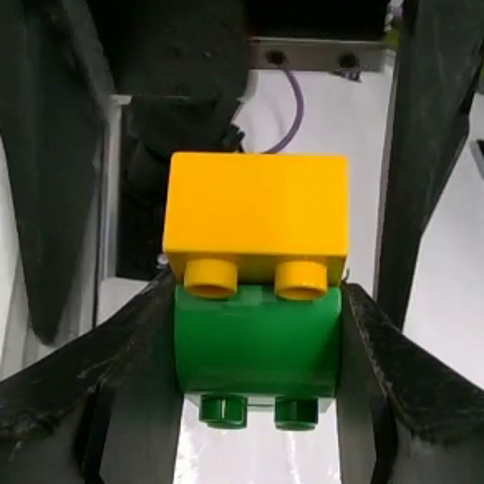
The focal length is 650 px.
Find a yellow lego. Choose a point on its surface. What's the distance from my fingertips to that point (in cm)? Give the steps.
Where the fingertips would meet: pixel (260, 294), depth ≈ 14.9 cm
Yellow lego: pixel (251, 219), depth ≈ 11.2 cm
Forward = object depth − fingertip depth = 11.2 − 14.9 = -3.7 cm
Right of the fingertips ≈ 0.0 cm
Down from the fingertips ≈ -1.7 cm
Total distance = √(forward² + right² + down²) = √((-3.7)² + 0.0² + (-1.7)²) = 4.1 cm
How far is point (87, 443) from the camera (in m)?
0.077
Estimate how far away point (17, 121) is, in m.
0.130
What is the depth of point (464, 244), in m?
0.748
